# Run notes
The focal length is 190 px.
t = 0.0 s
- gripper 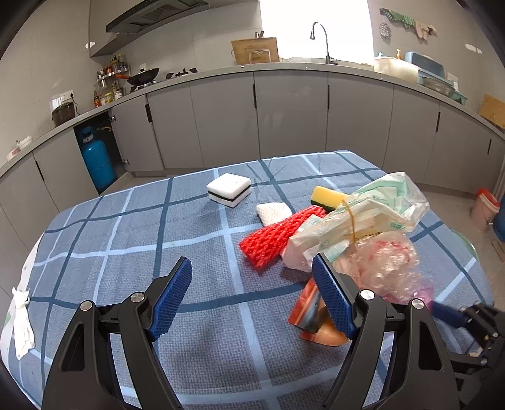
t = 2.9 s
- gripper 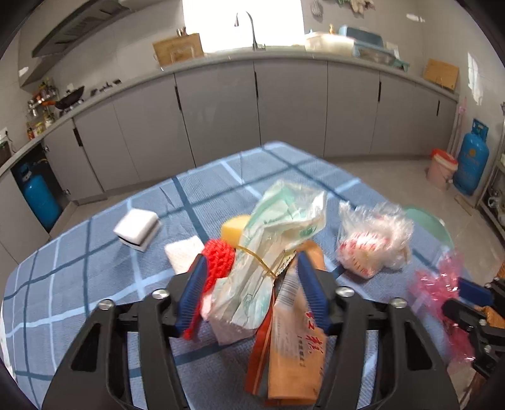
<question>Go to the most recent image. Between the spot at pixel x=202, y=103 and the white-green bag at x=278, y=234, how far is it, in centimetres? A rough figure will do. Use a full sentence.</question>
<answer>Measured in 3D, the distance from the white-green bag at x=278, y=234 to the spot at pixel x=202, y=103 is 103 cm.</answer>
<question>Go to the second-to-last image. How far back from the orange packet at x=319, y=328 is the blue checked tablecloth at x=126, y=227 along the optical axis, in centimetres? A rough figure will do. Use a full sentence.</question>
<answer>The depth of the blue checked tablecloth at x=126, y=227 exceeds that of the orange packet at x=319, y=328 by 15 cm.</answer>
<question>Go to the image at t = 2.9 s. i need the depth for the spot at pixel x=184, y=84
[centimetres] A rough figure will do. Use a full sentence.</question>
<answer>The depth at the spot at pixel x=184, y=84 is 85 cm.</answer>
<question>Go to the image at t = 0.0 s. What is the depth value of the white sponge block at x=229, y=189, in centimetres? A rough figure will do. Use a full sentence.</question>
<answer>Measured from the camera, the white sponge block at x=229, y=189 is 30 cm away.</answer>
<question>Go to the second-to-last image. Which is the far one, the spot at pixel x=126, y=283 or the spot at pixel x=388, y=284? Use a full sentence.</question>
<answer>Looking at the spot at pixel x=126, y=283 and the spot at pixel x=388, y=284, the one further back is the spot at pixel x=126, y=283.</answer>
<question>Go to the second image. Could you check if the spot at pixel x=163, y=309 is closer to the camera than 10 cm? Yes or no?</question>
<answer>yes</answer>
